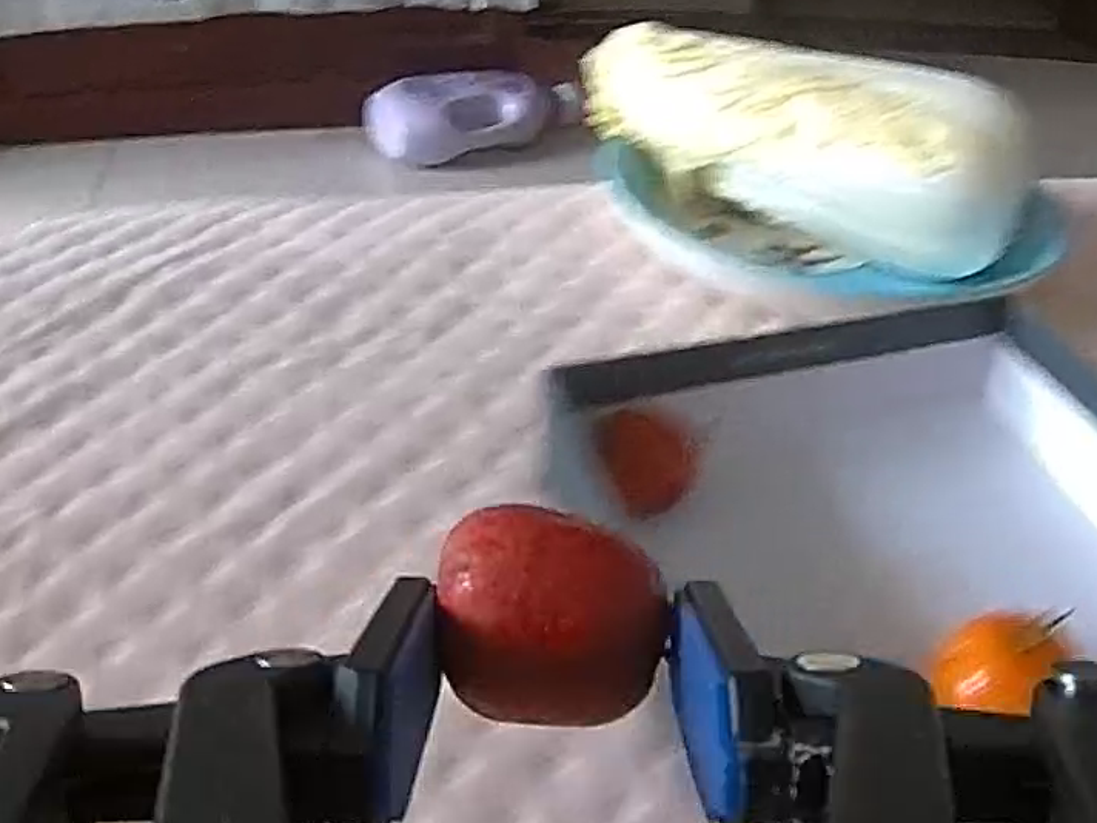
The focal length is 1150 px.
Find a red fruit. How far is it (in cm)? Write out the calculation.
Pixel: (556, 614)
Edge pixels: (546, 725), (556, 514)
Size in the image = sqrt((556 - 546)^2 + (725 - 514)^2) = 211 px
True size: about 2.8 cm
Distance from the camera = focal length * true size / size in the image = 1150 * 2.8 / 211 = 15.3 cm
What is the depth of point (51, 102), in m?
1.648
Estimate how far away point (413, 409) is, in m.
0.385
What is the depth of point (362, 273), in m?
0.458
